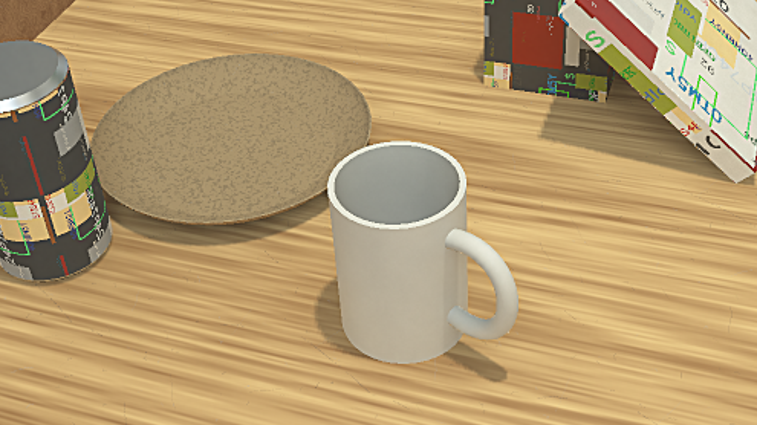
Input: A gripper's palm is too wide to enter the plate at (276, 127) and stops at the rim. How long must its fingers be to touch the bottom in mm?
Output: 16mm
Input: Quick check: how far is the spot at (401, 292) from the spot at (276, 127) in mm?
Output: 220mm
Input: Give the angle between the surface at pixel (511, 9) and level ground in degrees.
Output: 90 degrees
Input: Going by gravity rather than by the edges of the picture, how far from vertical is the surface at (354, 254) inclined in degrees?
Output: 0 degrees
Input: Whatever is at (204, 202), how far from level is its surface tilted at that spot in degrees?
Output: 0 degrees
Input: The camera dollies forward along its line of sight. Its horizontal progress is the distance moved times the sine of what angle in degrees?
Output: 49 degrees
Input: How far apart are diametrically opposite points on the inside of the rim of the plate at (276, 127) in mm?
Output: 173mm
